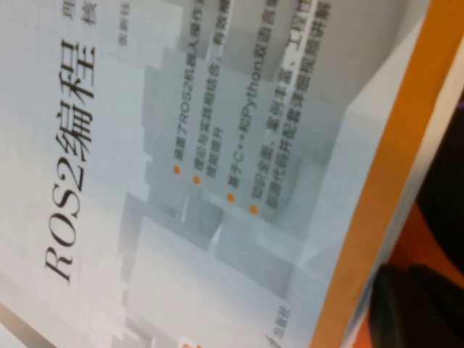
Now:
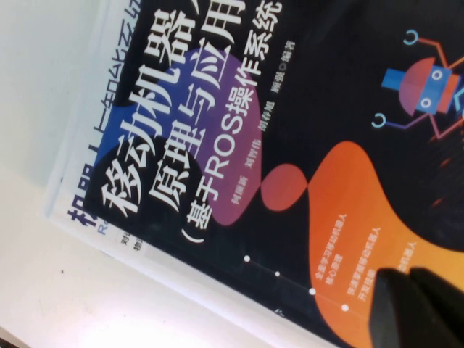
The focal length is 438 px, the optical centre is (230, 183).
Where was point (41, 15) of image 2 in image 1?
out of view
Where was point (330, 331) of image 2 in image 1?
out of view
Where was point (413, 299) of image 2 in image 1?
on the gripper
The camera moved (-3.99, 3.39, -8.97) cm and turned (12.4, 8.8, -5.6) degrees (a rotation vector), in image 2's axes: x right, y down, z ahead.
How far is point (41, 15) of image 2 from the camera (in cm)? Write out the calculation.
Same point in image 1: out of view, so can't triangulate
Depth by eye ≈ 38.8 cm
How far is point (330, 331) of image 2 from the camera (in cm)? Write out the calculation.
Same point in image 1: out of view, so can't triangulate
Depth by eye ≈ 21.0 cm
